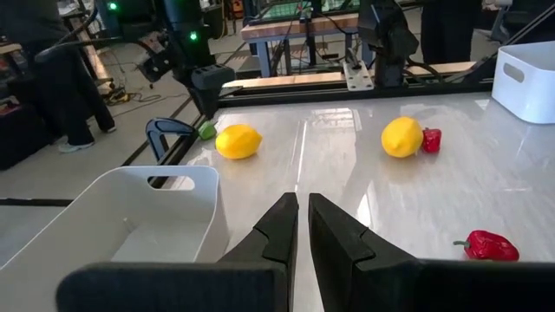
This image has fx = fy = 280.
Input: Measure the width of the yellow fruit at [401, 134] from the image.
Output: 5.2 cm.
